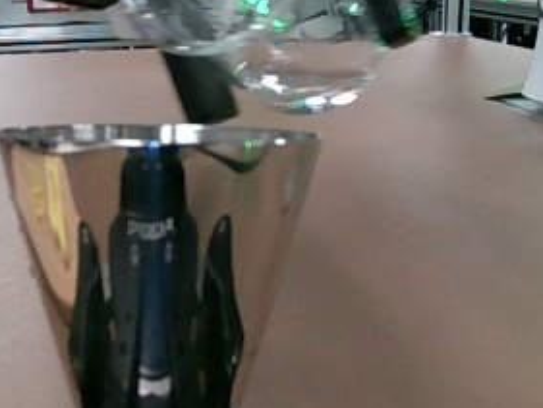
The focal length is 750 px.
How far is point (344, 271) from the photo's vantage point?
1.362 ft

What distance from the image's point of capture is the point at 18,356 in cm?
32.9

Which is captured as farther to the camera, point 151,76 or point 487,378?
point 151,76

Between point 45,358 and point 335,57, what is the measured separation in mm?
196

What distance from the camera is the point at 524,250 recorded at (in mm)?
442

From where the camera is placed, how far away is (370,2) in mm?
206

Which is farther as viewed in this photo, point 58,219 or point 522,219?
point 522,219

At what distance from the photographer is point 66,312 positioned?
3.90 inches

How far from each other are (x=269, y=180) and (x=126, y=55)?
121.0cm

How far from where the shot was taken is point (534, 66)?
792mm

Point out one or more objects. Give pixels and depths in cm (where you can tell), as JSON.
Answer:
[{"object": "glass", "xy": [259, 2]}, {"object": "cup", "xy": [157, 225], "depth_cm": 9.2}]

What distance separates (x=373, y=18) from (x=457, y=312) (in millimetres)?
203

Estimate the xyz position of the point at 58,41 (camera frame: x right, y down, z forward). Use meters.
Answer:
(-0.459, -0.350, 1.566)

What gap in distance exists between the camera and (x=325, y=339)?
347 mm

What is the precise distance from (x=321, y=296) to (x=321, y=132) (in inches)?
13.74

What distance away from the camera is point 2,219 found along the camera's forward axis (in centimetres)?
49.1

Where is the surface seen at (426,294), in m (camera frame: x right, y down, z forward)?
(0.077, 0.045, 0.390)

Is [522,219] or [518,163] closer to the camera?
[522,219]
